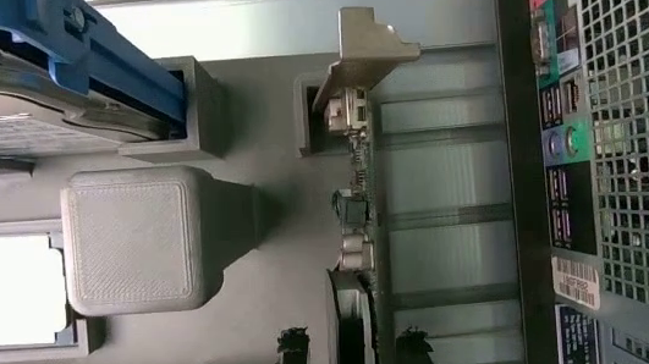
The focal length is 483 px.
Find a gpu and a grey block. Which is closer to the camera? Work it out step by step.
Gpu: pixel (358, 263), depth ≈ 16.6 cm
Grey block: pixel (138, 238), depth ≈ 9.2 cm
Depths: 9.2 < 16.6
Answer: grey block
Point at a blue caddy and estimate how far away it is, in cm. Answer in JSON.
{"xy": [46, 30], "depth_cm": 9.4}
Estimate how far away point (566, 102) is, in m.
0.195
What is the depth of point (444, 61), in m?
0.233
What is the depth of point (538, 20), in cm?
20.9
